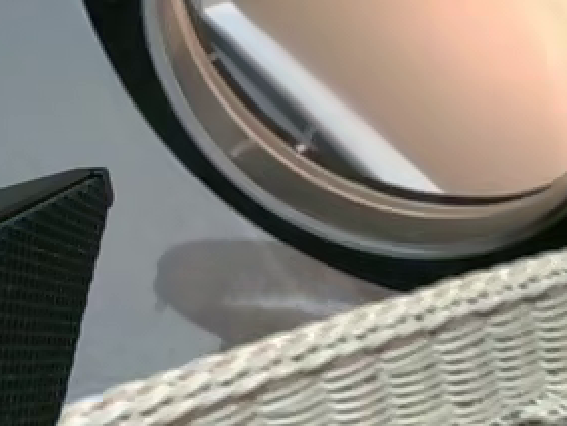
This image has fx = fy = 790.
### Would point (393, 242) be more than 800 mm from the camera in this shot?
Nope

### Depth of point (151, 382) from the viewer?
28.0 cm

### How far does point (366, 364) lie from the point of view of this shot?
30.2 cm

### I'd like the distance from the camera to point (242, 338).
79.8 cm

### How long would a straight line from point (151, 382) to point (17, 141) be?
87.2 cm

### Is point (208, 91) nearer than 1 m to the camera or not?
Yep

